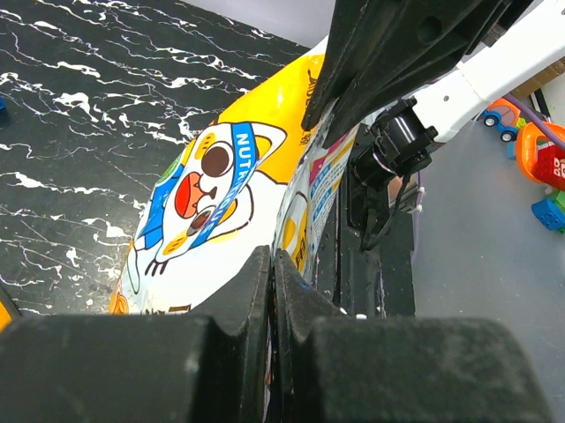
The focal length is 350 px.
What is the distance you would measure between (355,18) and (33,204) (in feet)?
1.273

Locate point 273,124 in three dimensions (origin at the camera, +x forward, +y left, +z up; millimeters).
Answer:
(229, 2, 59)

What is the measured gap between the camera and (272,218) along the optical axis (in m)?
0.180

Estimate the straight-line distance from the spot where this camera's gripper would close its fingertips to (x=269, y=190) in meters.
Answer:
0.056

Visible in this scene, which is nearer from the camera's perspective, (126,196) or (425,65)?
(425,65)

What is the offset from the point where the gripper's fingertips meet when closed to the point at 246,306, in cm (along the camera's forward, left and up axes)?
(-6.6, 0.5, -0.4)

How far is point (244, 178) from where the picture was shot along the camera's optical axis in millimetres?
216

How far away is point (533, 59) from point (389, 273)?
30.2cm

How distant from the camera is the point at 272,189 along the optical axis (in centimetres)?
19.7

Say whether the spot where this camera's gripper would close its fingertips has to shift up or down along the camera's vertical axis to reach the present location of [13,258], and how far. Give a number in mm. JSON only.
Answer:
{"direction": "down", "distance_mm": 27}

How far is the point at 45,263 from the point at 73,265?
27mm

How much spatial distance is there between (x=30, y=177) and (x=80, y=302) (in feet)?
0.511

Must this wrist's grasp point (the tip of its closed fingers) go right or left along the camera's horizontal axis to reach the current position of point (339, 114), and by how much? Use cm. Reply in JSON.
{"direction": "right", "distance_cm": 3.2}

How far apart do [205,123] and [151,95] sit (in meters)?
0.083

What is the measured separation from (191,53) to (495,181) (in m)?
0.608

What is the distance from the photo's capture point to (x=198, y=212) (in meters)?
0.226

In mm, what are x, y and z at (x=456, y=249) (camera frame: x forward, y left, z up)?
(563, -296, -58)

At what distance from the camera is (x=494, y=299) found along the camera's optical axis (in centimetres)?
54.8

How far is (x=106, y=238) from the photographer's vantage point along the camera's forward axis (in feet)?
1.269

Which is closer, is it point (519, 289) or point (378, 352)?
point (378, 352)

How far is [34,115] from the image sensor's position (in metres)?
0.415

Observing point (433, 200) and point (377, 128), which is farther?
point (433, 200)

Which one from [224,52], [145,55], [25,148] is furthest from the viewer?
[224,52]

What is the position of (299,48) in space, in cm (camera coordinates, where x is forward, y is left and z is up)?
(62.8, -4.3, 30.2)

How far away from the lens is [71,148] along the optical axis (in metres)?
0.414

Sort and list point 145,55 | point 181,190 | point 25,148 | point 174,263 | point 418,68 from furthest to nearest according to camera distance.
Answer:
point 145,55 > point 25,148 > point 181,190 > point 174,263 > point 418,68

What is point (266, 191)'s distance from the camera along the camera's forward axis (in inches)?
7.74
